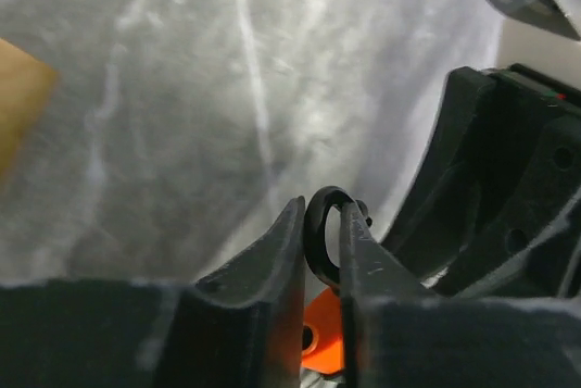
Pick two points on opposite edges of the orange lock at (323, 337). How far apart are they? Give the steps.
True size ~ 3.3 cm
Edges: (323, 291), (323, 374)
Size in pixels = 374 - 291 = 83 px
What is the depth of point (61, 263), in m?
0.101
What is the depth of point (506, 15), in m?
0.166
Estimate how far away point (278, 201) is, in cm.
16.6
